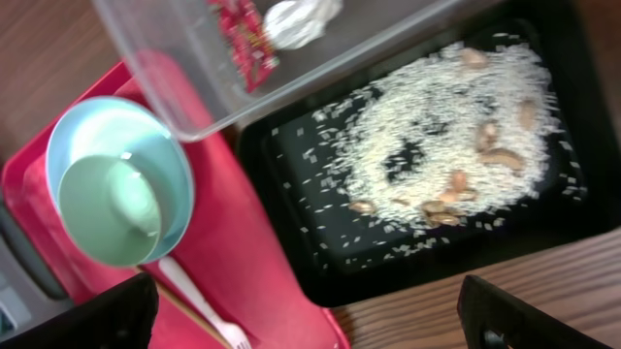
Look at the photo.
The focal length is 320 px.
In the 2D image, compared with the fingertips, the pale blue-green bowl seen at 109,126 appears higher.
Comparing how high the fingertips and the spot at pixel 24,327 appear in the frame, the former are higher.
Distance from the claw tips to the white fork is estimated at 32 cm.
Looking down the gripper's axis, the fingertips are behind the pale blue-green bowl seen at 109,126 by 26 cm.
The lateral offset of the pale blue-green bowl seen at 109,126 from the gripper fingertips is 22 cm to the left.
